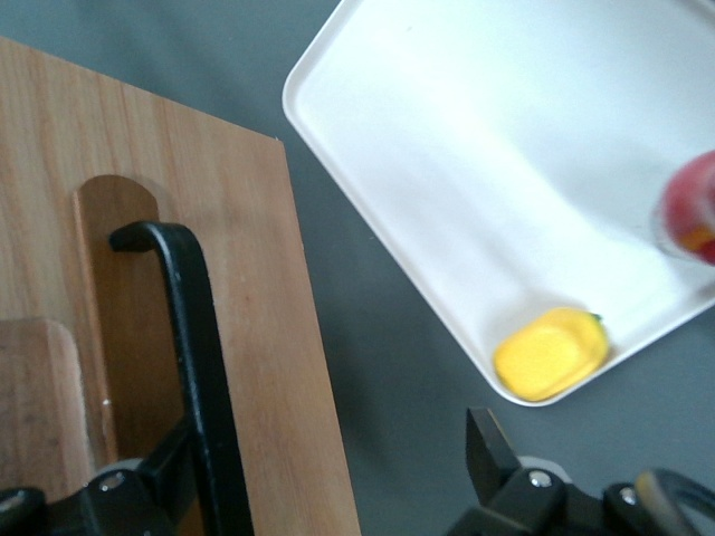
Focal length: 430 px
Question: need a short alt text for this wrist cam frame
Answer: A wooden panel with a black handle beside a white tray holding a few colorful items on a gray surface.

Question: Does the handle bar at pixel <201, 357> lie beyond 10 inches of the camera?
Answer: Nope.

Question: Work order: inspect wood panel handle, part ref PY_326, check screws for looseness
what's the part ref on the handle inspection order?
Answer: PY_326

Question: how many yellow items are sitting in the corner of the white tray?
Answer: One

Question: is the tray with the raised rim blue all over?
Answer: No, it's white.

